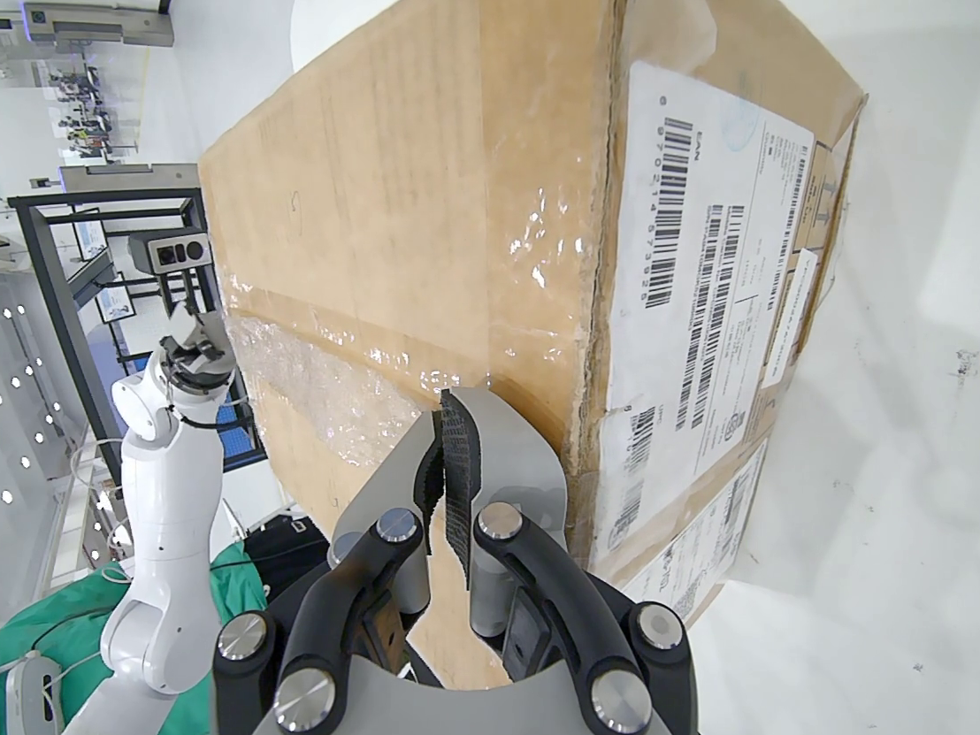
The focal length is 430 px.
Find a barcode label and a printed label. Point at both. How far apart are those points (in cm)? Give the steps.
Barcode label: pixel (675, 132), depth ≈ 6.7 cm
Printed label: pixel (714, 178), depth ≈ 7.9 cm
Difference across the image ≈ 1.3 cm
Depth difference = 7.9 − 6.7 = 1.2 cm
Distance = √(difference across the image² + depth difference²) = √(1.3² + 1.2²) = 1.8 cm
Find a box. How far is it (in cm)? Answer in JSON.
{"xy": [569, 184], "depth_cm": 6.9}
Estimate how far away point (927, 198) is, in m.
0.134
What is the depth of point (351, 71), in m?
0.105
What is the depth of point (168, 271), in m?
0.400
